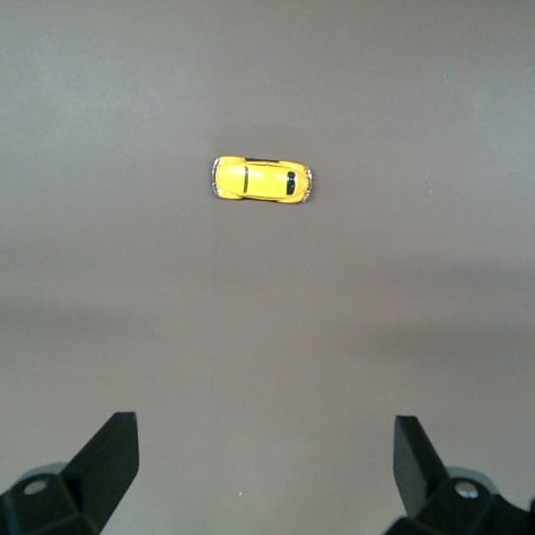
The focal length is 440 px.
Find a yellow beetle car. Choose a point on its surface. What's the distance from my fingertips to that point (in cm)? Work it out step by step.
Where the fingertips would meet: pixel (269, 424), depth ≈ 16.4 cm
Yellow beetle car: pixel (239, 176), depth ≈ 48.1 cm
Forward = object depth - fingertip depth = 48.1 - 16.4 = 31.7 cm
Right of the fingertips ≈ -5.4 cm
Down from the fingertips ≈ -15.8 cm
Distance = √(forward² + right² + down²) = √(31.7² + (-5.4)² + (-15.8)²) = 35.8 cm
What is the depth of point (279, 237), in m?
0.529
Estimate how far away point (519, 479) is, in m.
0.599
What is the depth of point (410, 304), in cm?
54.6
